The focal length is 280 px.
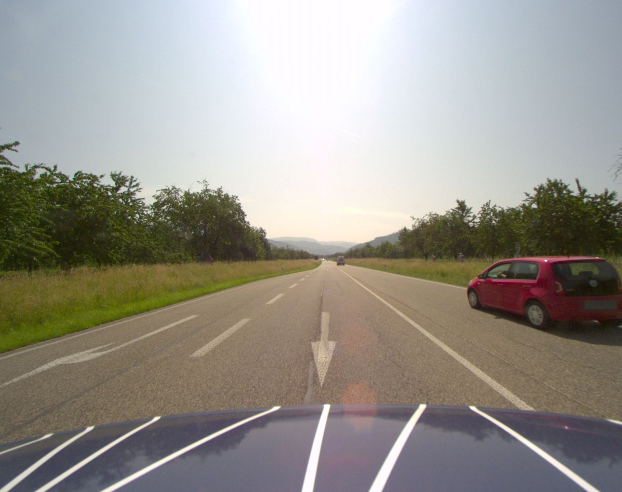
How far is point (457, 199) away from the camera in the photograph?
38741 mm

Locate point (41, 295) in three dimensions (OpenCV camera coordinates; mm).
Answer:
(-9140, 1738, 10138)

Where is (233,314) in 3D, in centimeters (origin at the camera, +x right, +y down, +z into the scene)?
(-247, 225, 921)

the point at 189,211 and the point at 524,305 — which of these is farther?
the point at 189,211

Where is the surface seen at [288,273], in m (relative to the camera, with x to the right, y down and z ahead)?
(-2.65, 3.46, 34.52)

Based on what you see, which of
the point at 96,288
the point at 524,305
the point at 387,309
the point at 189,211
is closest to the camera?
the point at 524,305

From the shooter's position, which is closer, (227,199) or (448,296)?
(448,296)

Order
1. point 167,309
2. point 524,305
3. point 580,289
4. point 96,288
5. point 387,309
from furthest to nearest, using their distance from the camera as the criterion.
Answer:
point 96,288, point 167,309, point 387,309, point 524,305, point 580,289

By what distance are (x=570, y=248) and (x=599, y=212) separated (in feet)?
18.3

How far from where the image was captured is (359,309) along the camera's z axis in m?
9.16

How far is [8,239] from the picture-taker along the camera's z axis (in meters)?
16.3

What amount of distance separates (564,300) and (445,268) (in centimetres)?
2072

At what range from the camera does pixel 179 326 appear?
7823 mm

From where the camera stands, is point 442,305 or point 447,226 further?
point 447,226

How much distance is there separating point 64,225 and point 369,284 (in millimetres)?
21742

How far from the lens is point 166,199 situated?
37.8 m

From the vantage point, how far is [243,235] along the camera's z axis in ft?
124

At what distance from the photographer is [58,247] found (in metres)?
21.3

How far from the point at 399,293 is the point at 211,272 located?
1624 cm

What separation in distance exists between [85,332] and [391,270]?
30.5 metres

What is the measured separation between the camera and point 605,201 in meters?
26.6

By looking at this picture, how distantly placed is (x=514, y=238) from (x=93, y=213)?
41.4 meters

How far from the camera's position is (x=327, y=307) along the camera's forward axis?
9.93 meters
